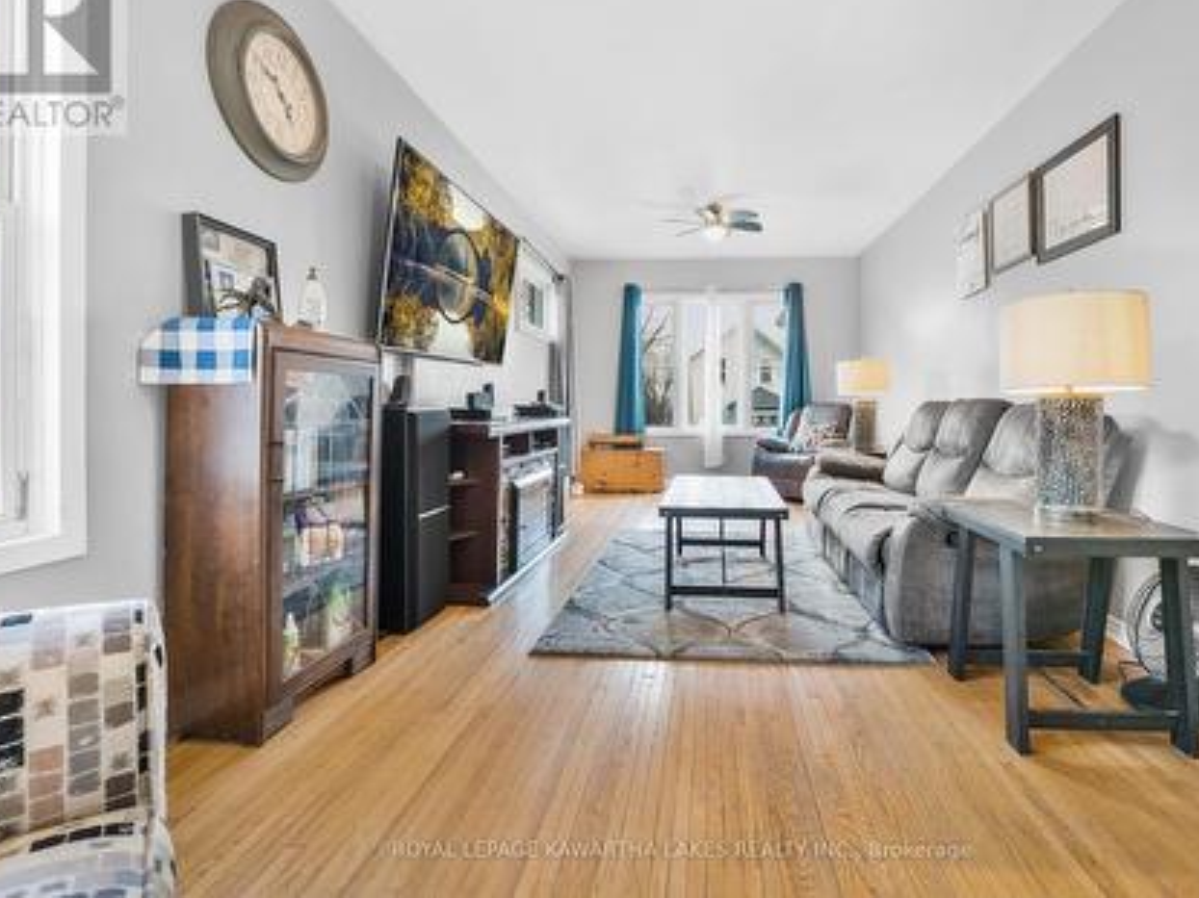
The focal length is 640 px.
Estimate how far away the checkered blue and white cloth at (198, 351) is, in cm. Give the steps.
Opposite edges: (137, 351), (256, 351)
Actual span ≈ 33.1 cm
Span in pixels = 256 - 137 = 119 px
Depth = focal length × actual span / span in pixels = 640 × 33.1 / 119 = 178.0 cm
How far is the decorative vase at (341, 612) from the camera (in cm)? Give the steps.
Opposite edges: (339, 584), (339, 645)
Actual span ≈ 21.4 cm
Span in pixels = 645 - 584 = 61 px
Depth = focal length × actual span / span in pixels = 640 × 21.4 / 61 = 224.5 cm
